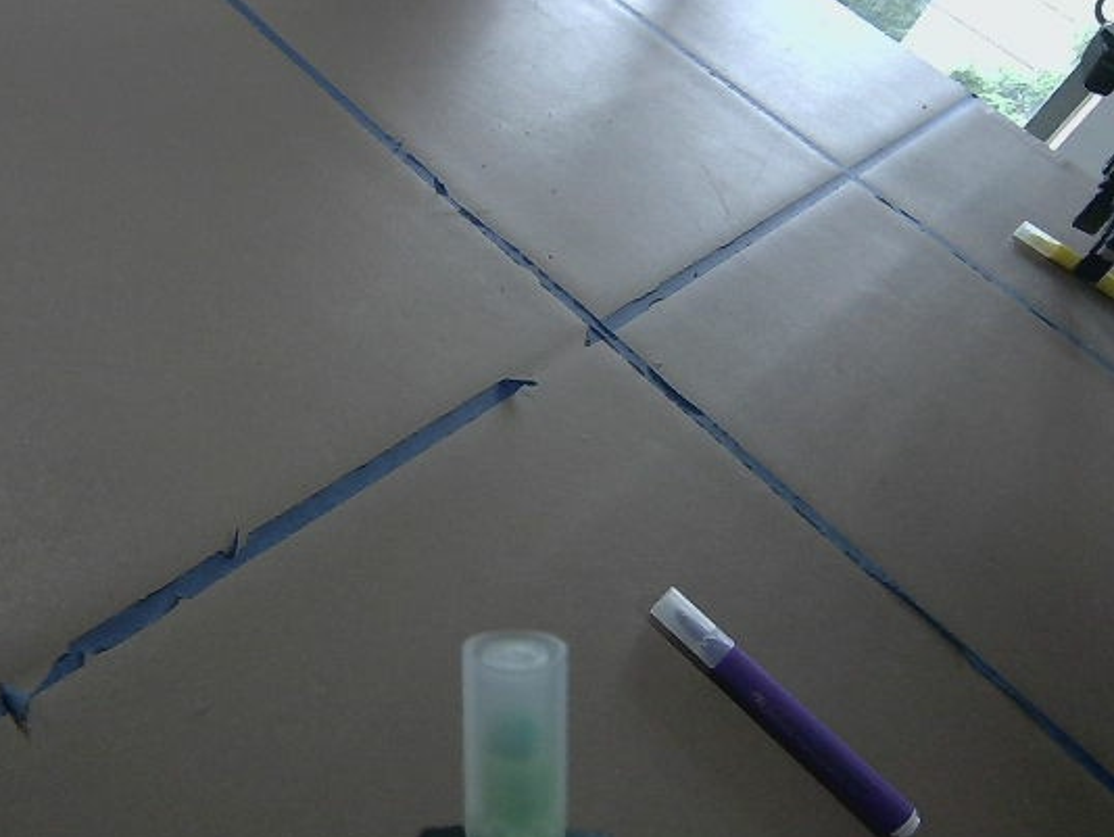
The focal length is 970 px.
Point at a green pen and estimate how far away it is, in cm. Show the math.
Location: (514, 744)
Edges: (462, 748), (568, 748)
Size in pixels = 568 − 462 = 106 px
Real size ≈ 1.8 cm
Depth = focal length × real size ÷ size in pixels = 970 × 1.8 ÷ 106 = 16.5 cm
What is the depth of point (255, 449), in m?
0.415
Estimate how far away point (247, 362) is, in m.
0.448
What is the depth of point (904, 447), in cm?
58.4
